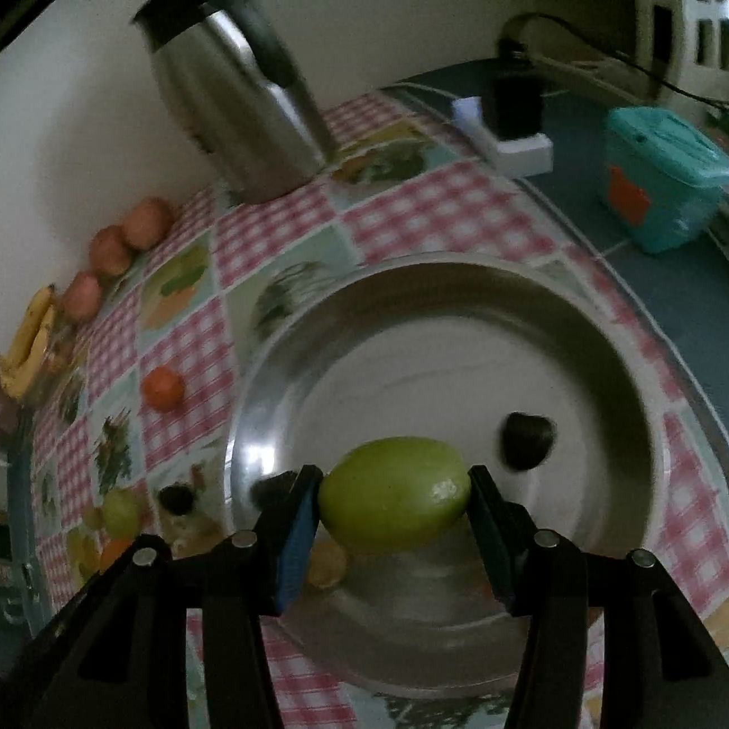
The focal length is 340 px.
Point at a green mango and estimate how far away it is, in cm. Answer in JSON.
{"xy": [393, 494], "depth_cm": 9.6}
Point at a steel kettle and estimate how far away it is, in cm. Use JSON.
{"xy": [257, 143], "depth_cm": 24.1}
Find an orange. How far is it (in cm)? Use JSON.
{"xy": [163, 386], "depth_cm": 22.5}
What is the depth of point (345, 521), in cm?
9.8
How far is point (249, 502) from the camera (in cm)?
18.0
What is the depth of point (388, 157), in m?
0.272
